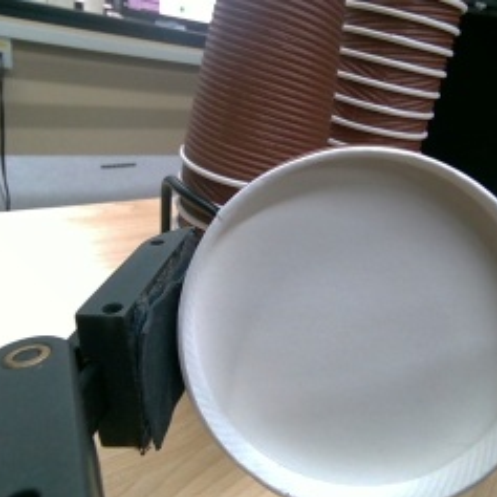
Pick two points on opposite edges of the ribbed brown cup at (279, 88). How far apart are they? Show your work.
Physical size: about 7.1 cm
Opposite edges: (200, 78), (333, 96)
Size in the image = sqrt((333 - 200)^2 + (96 - 78)^2) = 134 px
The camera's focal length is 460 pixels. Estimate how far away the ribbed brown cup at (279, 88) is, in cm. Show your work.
Distance from the camera = focal length * physical size / size in the image = 460 * 7.1 / 134 = 24.4 cm
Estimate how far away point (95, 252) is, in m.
0.418
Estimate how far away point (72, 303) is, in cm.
34.7
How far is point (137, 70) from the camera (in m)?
1.590
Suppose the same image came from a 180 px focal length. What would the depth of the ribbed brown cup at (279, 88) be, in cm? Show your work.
Distance from the camera = focal length * physical size / size in the image = 180 * 7.1 / 134 = 9.5 cm
